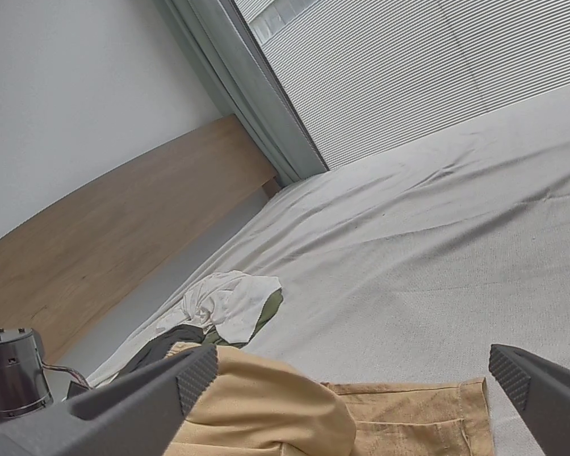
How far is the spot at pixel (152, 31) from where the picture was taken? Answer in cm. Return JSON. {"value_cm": 127.7}
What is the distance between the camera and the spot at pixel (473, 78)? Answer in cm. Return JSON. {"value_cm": 85.9}
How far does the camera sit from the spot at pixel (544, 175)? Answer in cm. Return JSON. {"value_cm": 34.9}
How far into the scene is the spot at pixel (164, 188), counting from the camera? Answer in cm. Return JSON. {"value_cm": 115.5}
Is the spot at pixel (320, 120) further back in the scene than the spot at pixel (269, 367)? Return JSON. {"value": true}
